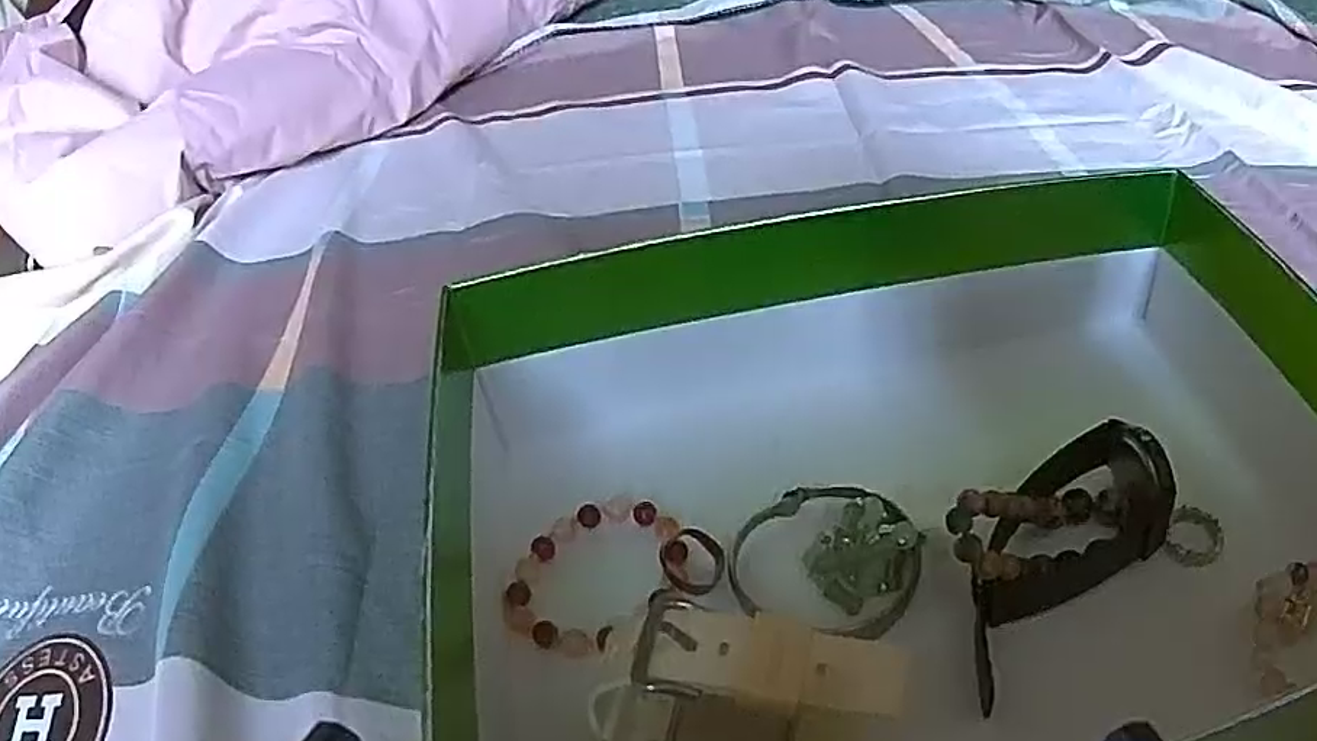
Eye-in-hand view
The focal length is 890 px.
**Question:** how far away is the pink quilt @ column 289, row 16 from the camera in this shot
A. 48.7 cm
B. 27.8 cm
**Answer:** A. 48.7 cm

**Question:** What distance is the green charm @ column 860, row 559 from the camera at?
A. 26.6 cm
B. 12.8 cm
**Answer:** A. 26.6 cm

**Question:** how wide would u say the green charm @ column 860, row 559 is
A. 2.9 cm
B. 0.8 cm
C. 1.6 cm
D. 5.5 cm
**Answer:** A. 2.9 cm

